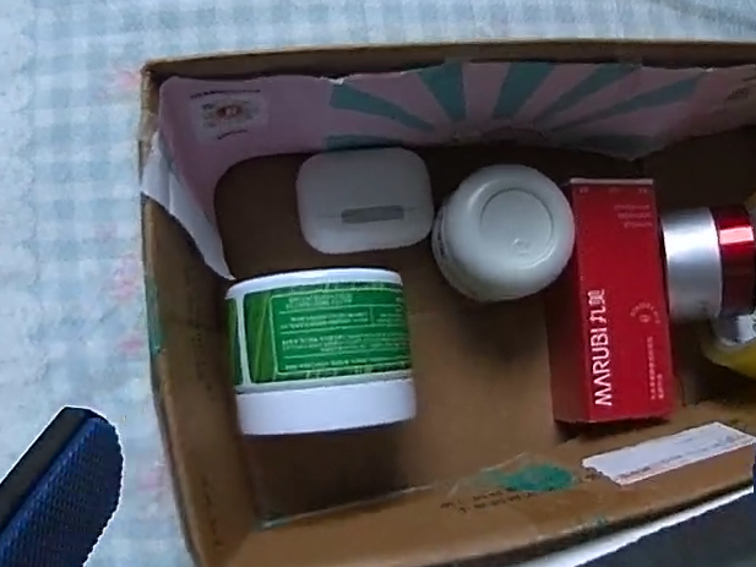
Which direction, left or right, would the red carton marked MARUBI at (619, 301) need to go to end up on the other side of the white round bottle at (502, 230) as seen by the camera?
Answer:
left
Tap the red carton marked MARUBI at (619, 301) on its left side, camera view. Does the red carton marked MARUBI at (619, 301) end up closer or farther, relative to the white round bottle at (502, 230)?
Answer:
farther
